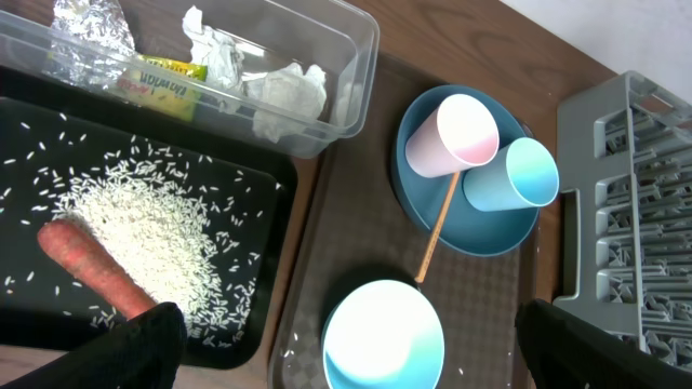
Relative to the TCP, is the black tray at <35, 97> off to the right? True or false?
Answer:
false
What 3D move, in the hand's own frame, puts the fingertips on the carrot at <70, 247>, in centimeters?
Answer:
left 20.8 centimeters, down 7.9 centimeters, forward 14.6 centimeters
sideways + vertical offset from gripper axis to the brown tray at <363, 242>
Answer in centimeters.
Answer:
right 1.7 centimeters, down 14.0 centimeters
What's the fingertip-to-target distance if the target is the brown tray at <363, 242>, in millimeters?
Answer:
284 millimeters
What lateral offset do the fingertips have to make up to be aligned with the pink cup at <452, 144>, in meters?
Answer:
right 0.105 meters
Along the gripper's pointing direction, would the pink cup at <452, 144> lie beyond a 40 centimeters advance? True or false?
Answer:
false
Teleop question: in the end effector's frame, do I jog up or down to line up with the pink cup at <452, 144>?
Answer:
down
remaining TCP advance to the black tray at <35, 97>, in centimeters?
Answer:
22.8 centimeters
